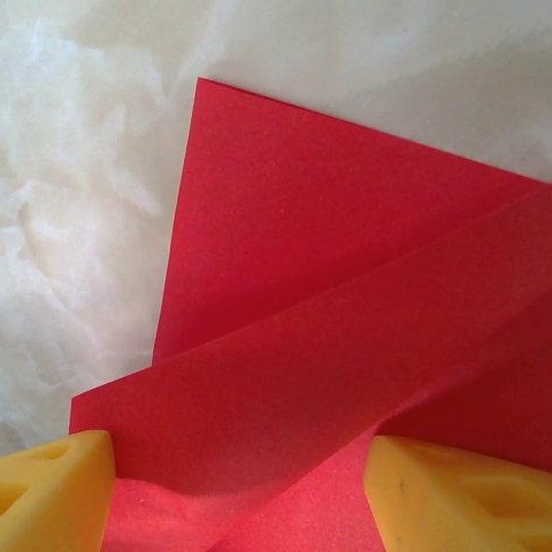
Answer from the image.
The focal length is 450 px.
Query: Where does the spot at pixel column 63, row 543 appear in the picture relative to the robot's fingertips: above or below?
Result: below
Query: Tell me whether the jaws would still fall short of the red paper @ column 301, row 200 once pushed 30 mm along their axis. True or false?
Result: false
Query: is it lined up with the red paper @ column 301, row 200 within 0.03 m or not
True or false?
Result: false
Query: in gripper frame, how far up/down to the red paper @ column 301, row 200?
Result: up 49 mm
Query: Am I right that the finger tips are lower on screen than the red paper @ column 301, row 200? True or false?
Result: true
